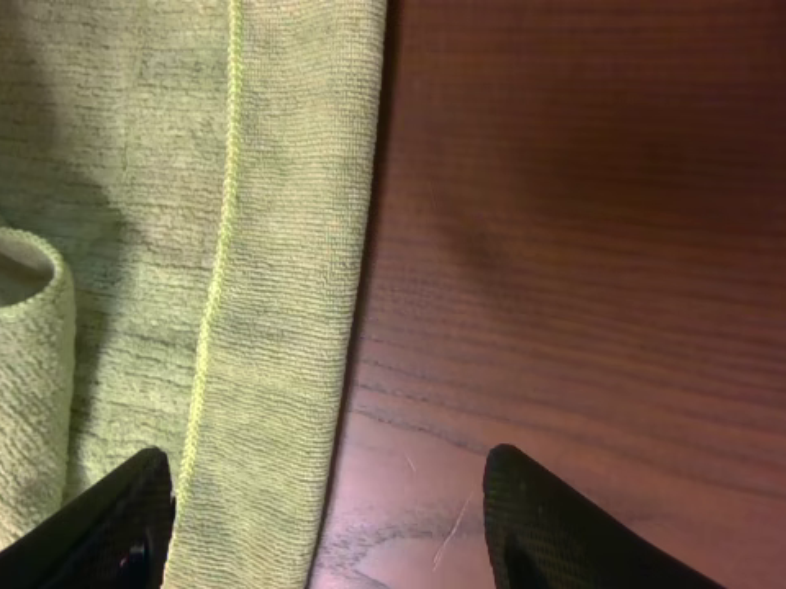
The Euclidean distance from the gripper fingertips to the lime-green cloth at (126, 138) is 6 in.
